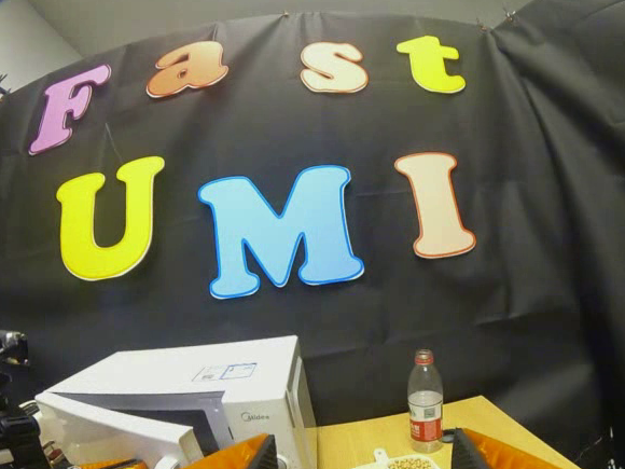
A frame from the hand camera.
the point at 588,277 to the microwave at 226,395 dist:
87 cm
depth reading for the microwave at 226,395:
37 cm
the point at 430,167 distance from lens:
84 cm
direct distance the point at 179,257–the point at 168,372:
34 cm
